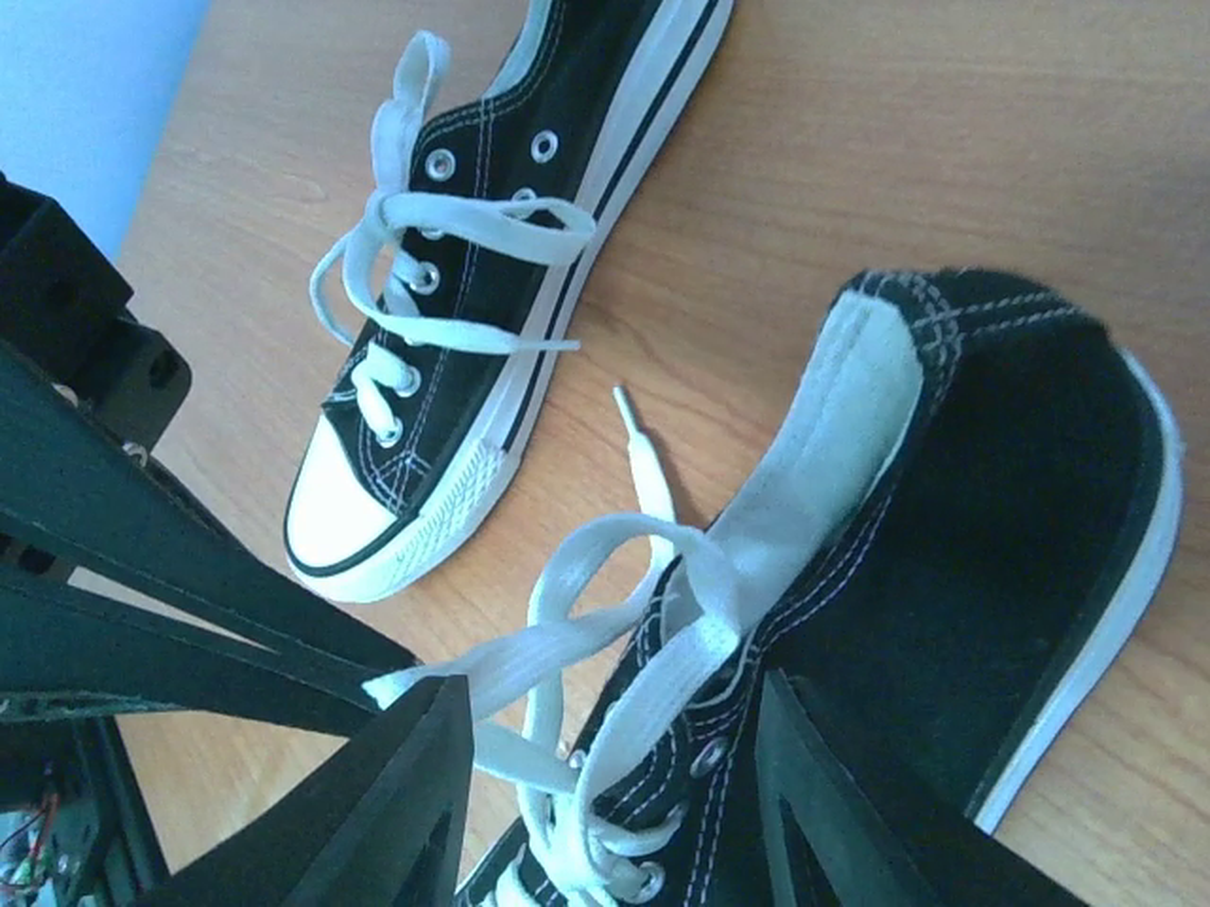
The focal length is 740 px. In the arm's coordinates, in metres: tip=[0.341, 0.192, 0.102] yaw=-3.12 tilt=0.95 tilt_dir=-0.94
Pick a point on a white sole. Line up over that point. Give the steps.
White sole: at (1154, 556)
Going straight down, the gripper lands at: (873, 696)
Error right in the image: about 0.057 m
Error up in the image: about 0.024 m
Image right, in the arm's axes = (cos(yaw), sin(yaw)) = (cos(-3.12), sin(-3.12)) = (-1.000, -0.022)
Image up, in the arm's axes = (-sin(yaw), cos(yaw)) = (0.022, -1.000)
Move = error right * image right + error up * image up = 0.057 * (-1.000, -0.022) + 0.024 * (0.022, -1.000) = (-0.056, -0.025) m
Goal = tip + move = (0.341, 0.192) + (-0.056, -0.025) = (0.285, 0.167) m
Length of the move = sqrt((-0.056)^2 + (-0.025)^2) = 0.061 m
Lined up to begin with (within 0.02 m)? 0.061 >= 0.02, so no
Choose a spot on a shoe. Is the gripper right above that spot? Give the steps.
Shoe: at (409, 471)
Going straight down, the gripper lands at: (873, 696)
Error right in the image: about -0.128 m
Error up in the image: about 0.064 m
Image right, in the arm's axes = (cos(yaw), sin(yaw)) = (cos(-3.12), sin(-3.12)) = (-1.000, -0.022)
Image up, in the arm's axes = (-sin(yaw), cos(yaw)) = (0.022, -1.000)
Move = error right * image right + error up * image up = -0.128 * (-1.000, -0.022) + 0.064 * (0.022, -1.000) = (0.129, -0.061) m
Goal = tip + move = (0.341, 0.192) + (0.129, -0.061) = (0.470, 0.131) m
Length of the move = sqrt(0.129^2 + (-0.061)^2) = 0.143 m
Lined up (within 0.02 m)? 0.143 >= 0.02, so no
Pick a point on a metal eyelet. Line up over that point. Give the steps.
Metal eyelet: at (439, 165)
Going straight down, the gripper lands at: (873, 696)
Error right in the image: about -0.102 m
Error up in the image: about 0.153 m
Image right, in the arm's axes = (cos(yaw), sin(yaw)) = (cos(-3.12), sin(-3.12)) = (-1.000, -0.022)
Image up, in the arm's axes = (-sin(yaw), cos(yaw)) = (0.022, -1.000)
Move = error right * image right + error up * image up = -0.102 * (-1.000, -0.022) + 0.153 * (0.022, -1.000) = (0.105, -0.151) m
Goal = tip + move = (0.341, 0.192) + (0.105, -0.151) = (0.446, 0.041) m
Length of the move = sqrt(0.105^2 + (-0.151)^2) = 0.184 m
Lined up to begin with (within 0.02 m)? 0.184 >= 0.02, so no
